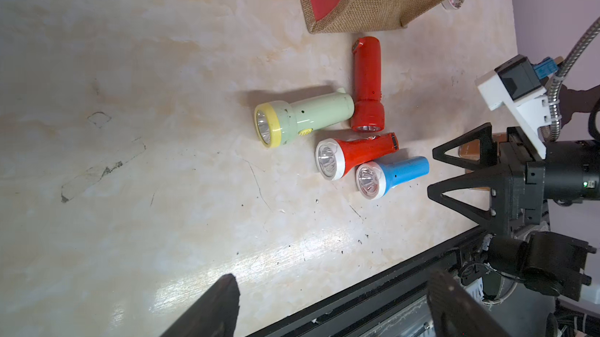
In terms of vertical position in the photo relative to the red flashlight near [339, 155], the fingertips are further down.
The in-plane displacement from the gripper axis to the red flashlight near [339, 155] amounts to 1cm to the right and 4cm down.
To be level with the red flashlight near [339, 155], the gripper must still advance 18cm.
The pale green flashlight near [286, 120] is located 18cm from the end effector's fingertips.
